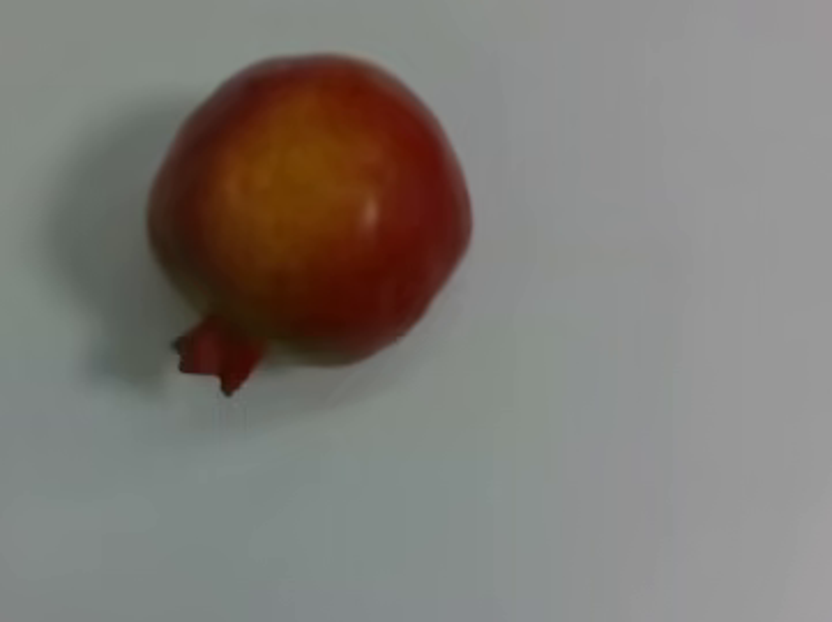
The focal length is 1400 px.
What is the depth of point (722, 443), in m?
0.365
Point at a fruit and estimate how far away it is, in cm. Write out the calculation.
Pixel: (307, 213)
Edges: (155, 251), (460, 172)
Span in the image = sqrt((460 - 155)^2 + (251 - 172)^2) = 315 px
Real span ≈ 7.6 cm
Distance = focal length * real span / span in the image = 1400 * 7.6 / 315 = 33.8 cm
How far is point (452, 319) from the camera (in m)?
0.375
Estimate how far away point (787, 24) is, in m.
0.395
